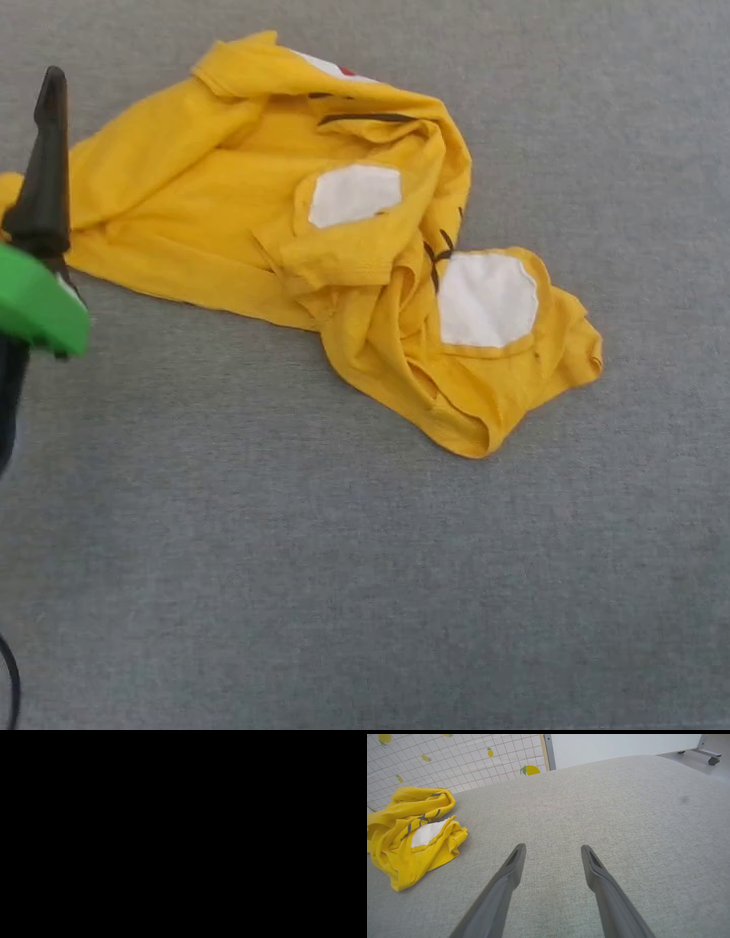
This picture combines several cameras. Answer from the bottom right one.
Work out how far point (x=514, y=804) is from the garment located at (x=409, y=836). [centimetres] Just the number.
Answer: 17.1
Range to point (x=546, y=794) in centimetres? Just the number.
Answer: 26.5
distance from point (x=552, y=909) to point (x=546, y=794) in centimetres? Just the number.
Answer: 20.1
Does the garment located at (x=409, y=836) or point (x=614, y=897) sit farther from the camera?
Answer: garment located at (x=409, y=836)
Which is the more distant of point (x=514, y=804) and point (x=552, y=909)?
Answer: point (x=514, y=804)
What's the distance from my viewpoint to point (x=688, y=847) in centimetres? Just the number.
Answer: 15.1
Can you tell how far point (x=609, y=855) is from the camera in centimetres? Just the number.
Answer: 15.5
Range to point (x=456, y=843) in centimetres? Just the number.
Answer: 18.5
